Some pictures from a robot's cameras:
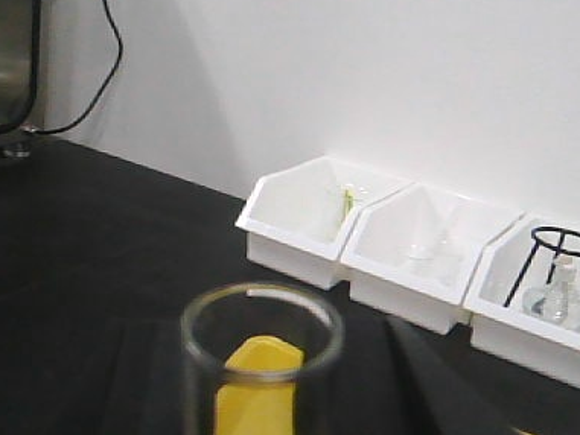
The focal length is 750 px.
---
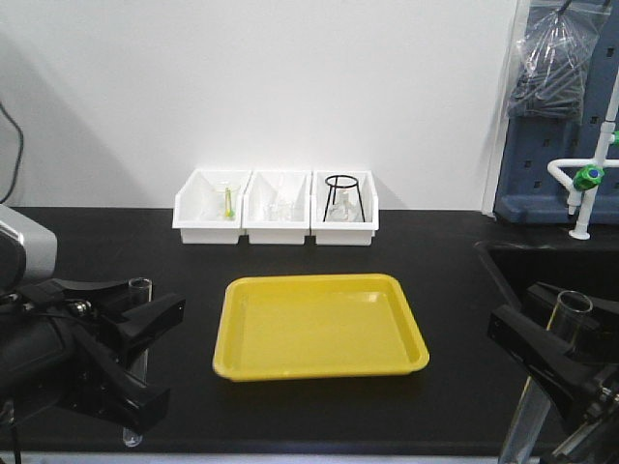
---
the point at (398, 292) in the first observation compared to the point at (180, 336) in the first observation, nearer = point at (180, 336) in the first observation
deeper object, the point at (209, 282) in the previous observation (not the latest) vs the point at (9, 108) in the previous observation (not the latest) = point at (9, 108) in the previous observation (not the latest)
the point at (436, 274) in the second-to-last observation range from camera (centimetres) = 104.3
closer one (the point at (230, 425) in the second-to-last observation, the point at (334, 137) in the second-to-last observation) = point at (230, 425) in the second-to-last observation
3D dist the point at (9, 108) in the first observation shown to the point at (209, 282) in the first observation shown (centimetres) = 55.9
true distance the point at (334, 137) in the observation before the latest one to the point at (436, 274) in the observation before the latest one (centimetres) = 26.6
